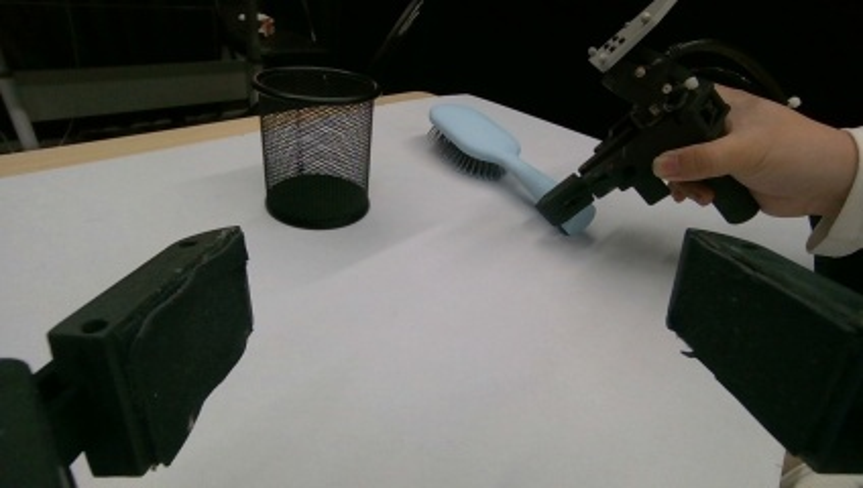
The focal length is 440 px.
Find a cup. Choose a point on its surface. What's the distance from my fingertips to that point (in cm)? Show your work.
Where the fingertips would meet: at (470, 251), depth ≈ 11.2 cm
Cup: at (316, 133), depth ≈ 29.4 cm
Forward = object depth − fingertip depth = 29.4 − 11.2 = 18.2 cm
Right of the fingertips ≈ -8.6 cm
Down from the fingertips ≈ -7.6 cm
Total distance = √(forward² + right² + down²) = √(18.2² + (-8.6)² + (-7.6)²) = 21.5 cm
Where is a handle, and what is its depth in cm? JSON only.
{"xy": [735, 204], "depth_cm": 31.5}
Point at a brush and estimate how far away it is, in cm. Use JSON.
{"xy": [475, 143], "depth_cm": 43.6}
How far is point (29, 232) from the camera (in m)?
0.29
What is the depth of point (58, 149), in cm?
42.4
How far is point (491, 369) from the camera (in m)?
0.24
